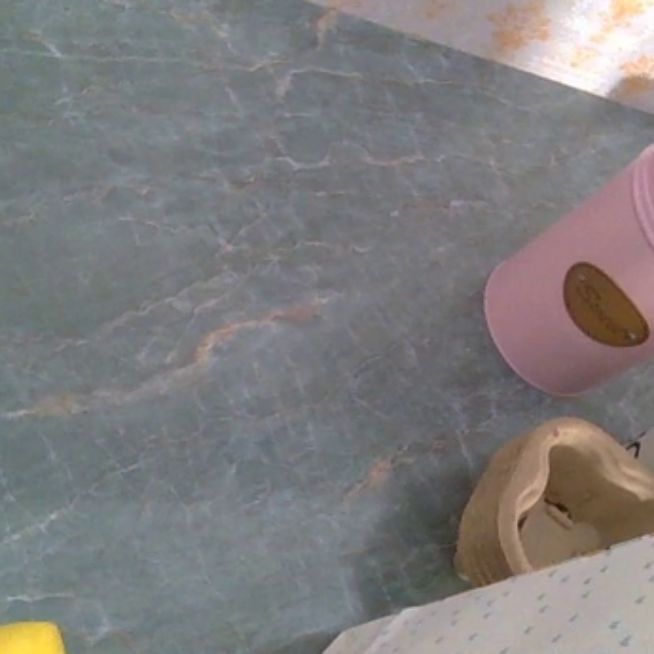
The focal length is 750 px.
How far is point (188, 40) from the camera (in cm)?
45.9
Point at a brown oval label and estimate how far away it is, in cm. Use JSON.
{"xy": [601, 311], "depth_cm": 41.6}
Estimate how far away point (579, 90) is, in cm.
65.4
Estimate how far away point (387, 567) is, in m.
0.39
